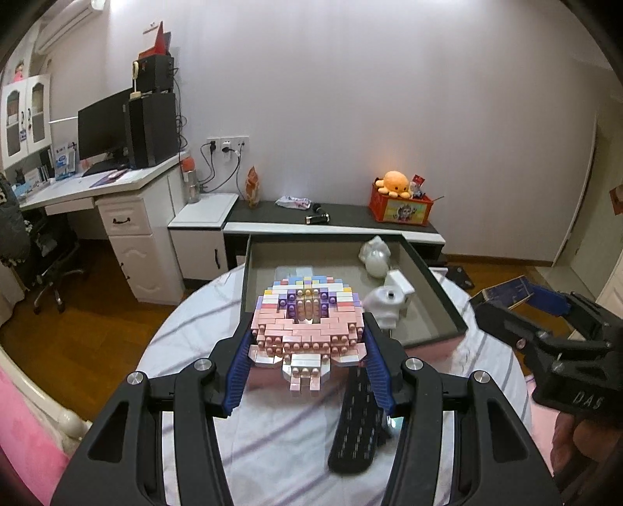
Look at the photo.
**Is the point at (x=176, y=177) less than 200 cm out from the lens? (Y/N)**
Y

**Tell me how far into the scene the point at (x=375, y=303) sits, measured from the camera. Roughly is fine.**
30 cm, roughly.

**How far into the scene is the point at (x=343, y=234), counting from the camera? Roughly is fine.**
Approximately 41 cm.

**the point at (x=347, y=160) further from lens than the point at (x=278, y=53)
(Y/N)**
Y

